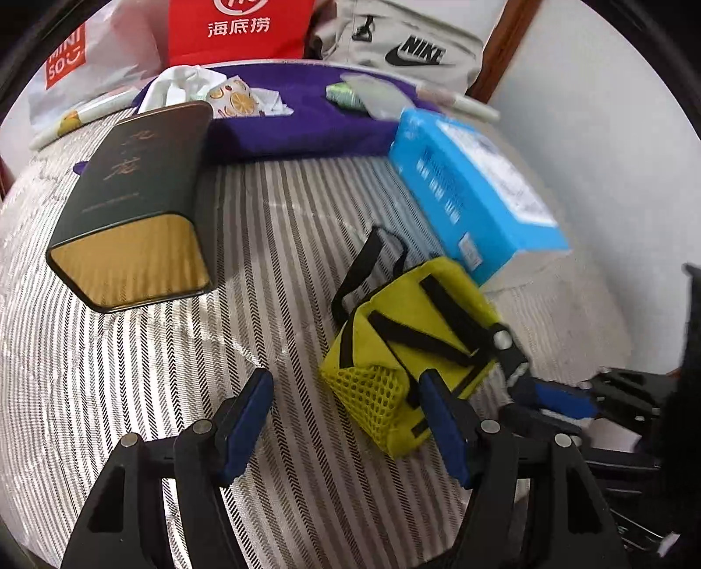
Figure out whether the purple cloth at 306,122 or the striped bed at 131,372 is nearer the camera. The striped bed
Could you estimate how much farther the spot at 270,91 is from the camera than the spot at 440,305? 67 millimeters
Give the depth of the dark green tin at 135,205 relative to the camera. 74 millimeters
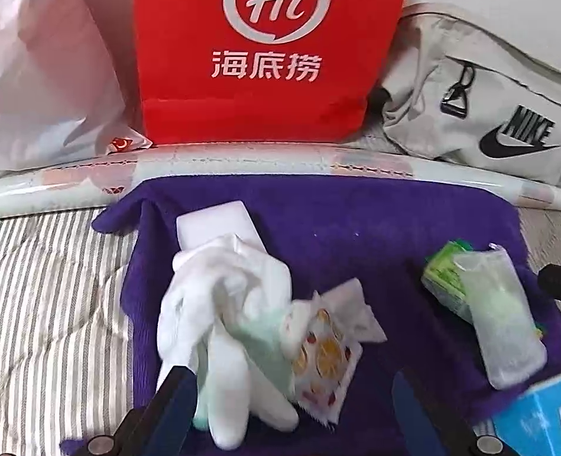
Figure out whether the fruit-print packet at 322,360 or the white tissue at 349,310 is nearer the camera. The fruit-print packet
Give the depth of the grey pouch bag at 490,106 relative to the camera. 337 millimeters
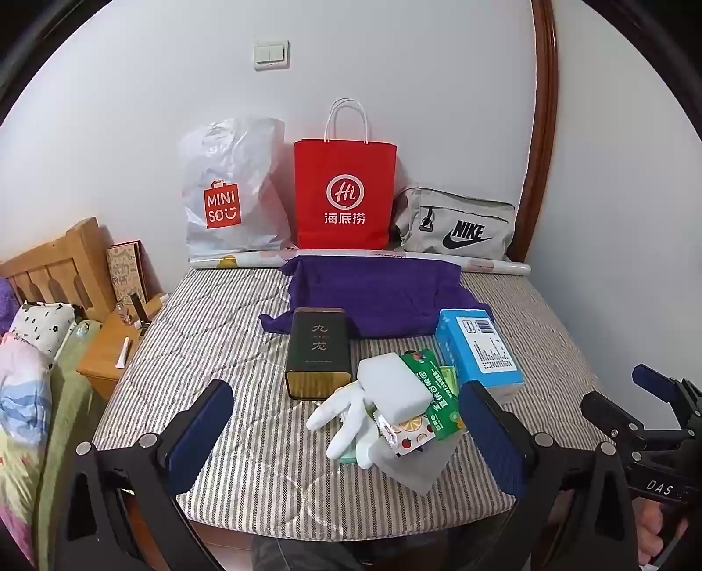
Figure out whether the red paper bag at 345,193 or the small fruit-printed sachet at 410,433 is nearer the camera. The small fruit-printed sachet
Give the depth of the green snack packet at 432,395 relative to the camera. 270 millimeters
